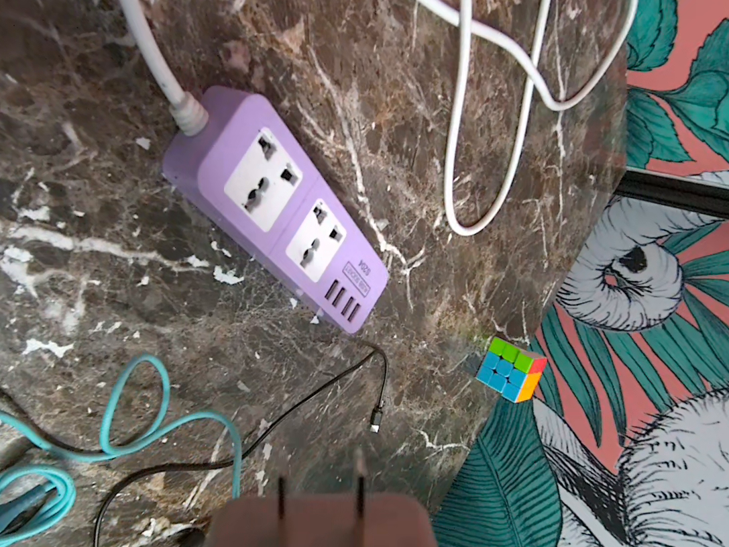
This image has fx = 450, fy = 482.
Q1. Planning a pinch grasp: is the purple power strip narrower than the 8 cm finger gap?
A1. yes

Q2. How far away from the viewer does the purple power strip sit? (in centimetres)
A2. 20.1 cm

